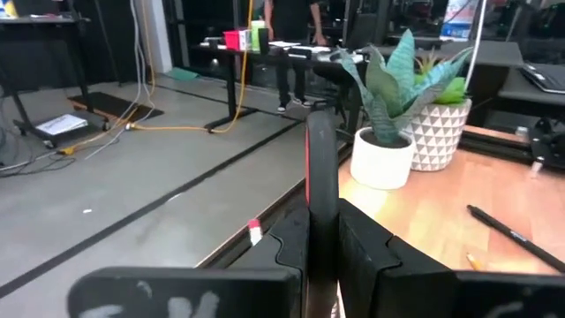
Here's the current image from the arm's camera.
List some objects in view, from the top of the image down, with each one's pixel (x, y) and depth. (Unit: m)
- black desk: [67, 29], 2.371 m
- red box: [231, 38], 2.300 m
- black desk: [490, 53], 0.931 m
- green succulent plant: [391, 93], 0.414 m
- green succulent plant: [455, 94], 0.464 m
- black desk: [521, 96], 0.792 m
- white paper: [65, 123], 2.613 m
- patterned plant pot: [436, 132], 0.490 m
- white plant pot: [373, 166], 0.467 m
- black pen: [478, 213], 0.415 m
- yellow pencil: [474, 263], 0.337 m

